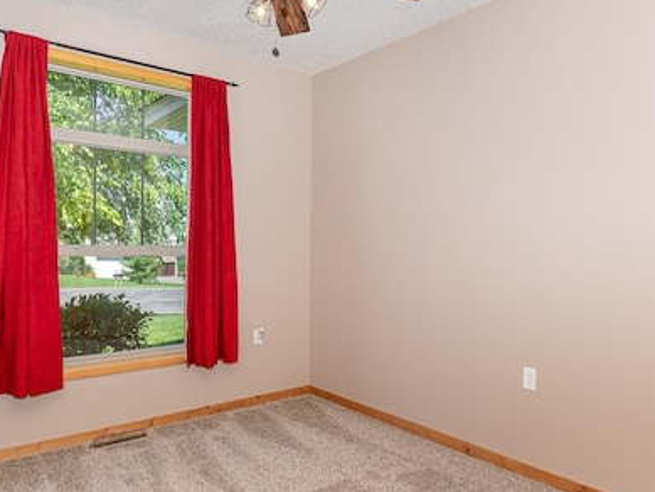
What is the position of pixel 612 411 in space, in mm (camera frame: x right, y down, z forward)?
(1379, 801, 2421)

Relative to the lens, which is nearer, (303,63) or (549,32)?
(549,32)

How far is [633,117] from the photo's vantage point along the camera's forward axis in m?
2.35

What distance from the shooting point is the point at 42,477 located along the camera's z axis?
2.82 m

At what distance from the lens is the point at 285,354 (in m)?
4.25

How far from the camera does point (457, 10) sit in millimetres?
3089

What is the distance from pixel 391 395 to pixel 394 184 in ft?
4.86

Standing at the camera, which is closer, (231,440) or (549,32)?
(549,32)

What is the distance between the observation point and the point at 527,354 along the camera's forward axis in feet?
9.14

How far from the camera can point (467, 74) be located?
3.11 m

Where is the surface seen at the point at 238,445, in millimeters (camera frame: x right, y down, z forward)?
(-544, 1236, 3231)

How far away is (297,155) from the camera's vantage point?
4305mm

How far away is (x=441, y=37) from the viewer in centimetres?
326

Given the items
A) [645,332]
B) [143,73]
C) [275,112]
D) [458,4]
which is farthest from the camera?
[275,112]

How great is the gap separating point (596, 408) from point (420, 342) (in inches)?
46.5

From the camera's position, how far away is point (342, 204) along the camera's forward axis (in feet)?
13.3

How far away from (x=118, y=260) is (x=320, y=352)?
1.71m

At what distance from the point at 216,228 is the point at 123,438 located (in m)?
1.48

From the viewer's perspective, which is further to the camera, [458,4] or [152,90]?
[152,90]

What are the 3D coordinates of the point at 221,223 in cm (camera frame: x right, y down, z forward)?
(-75, -16, 375)

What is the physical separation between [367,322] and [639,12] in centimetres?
250

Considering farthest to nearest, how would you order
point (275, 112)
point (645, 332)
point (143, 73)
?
point (275, 112) → point (143, 73) → point (645, 332)

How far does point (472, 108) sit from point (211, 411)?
2.78 m
